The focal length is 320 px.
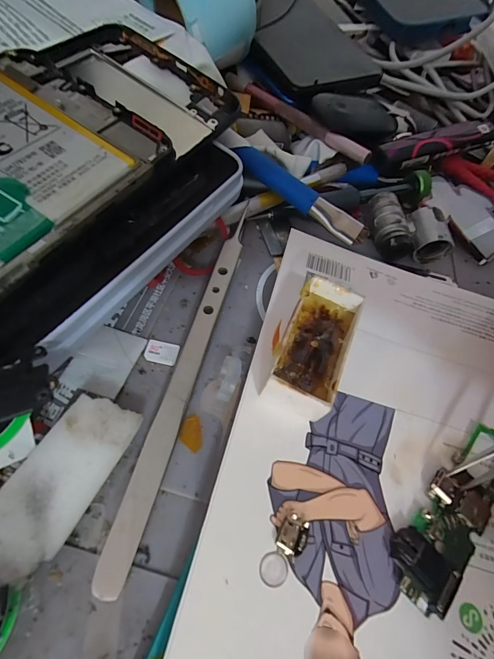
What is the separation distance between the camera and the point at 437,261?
17.9 cm

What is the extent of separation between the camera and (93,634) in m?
0.08

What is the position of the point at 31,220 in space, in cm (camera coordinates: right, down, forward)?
(-6.2, -3.1, 9.4)

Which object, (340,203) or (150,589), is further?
(340,203)

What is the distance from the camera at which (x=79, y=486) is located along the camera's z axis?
88 millimetres

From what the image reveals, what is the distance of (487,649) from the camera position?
8.2 cm

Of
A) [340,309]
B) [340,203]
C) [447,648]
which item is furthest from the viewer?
[340,203]

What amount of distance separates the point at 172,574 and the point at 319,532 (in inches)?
1.71

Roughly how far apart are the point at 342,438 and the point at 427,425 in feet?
0.11

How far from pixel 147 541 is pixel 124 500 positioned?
0.045 feet

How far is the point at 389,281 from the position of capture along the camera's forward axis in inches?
6.12

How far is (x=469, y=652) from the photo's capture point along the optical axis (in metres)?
0.08

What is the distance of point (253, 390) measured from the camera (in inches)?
4.37

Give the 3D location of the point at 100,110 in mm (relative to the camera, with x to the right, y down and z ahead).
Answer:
(-57, -84, 126)

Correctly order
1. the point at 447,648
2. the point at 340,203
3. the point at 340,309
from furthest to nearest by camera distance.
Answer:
the point at 340,203 > the point at 340,309 > the point at 447,648

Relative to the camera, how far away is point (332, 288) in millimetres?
119

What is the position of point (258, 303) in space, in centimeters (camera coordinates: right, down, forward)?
(0.6, -1.1, 14.6)

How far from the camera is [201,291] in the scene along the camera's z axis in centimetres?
14.6

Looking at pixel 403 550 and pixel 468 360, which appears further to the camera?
pixel 468 360

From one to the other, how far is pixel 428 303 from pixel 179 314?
0.12 metres

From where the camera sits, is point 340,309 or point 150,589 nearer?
point 150,589

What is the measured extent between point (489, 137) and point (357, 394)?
200 mm
